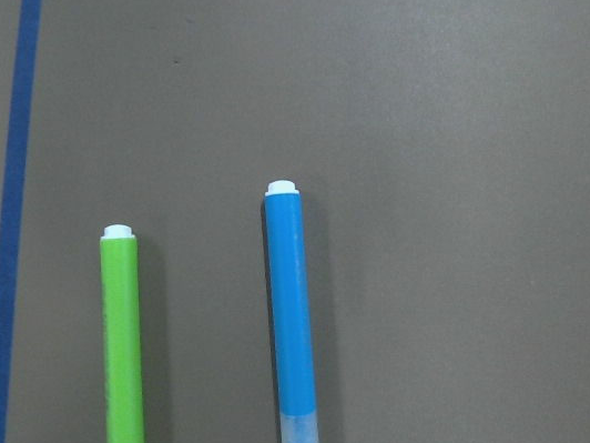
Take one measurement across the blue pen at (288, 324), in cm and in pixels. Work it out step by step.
Actual size ≈ 1.6 cm
Opposite edges: (271, 326), (311, 322)
Size in pixels = √((311 - 271)² + (326 - 322)²) = 40 px
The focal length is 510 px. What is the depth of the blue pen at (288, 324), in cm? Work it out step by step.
Distance from the camera = focal length · actual size / size in pixels = 510 · 1.6 / 40 = 20.4 cm
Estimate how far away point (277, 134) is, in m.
0.228
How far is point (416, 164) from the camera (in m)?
0.224
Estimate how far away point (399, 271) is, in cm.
22.0
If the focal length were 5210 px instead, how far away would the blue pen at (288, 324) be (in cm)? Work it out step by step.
Distance from the camera = focal length · actual size / size in pixels = 5210 · 1.6 / 40 = 208.4 cm
